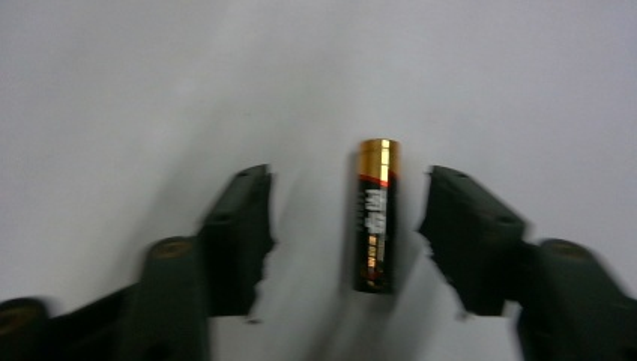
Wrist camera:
Query: Roughly how far is pixel (313, 229) from the battery near (376, 215) in the actual scene?
A: 1.8 inches B: 0.5 inches C: 1.0 inches D: 0.3 inches
Result: C: 1.0 inches
Query: Has the battery near (376, 215) got more than 6 inches of space between it and the camera?
A: Yes B: No
Result: B: No
Query: Using depth, how far is pixel (504, 164) from pixel (0, 244)?
A: 7.1 inches B: 4.2 inches C: 2.5 inches D: 1.5 inches
Result: A: 7.1 inches
Query: Roughly how far is pixel (135, 53) from pixel (158, 178) in the actual scene?
A: 2.1 inches B: 6.5 inches C: 3.0 inches D: 4.5 inches
Result: A: 2.1 inches
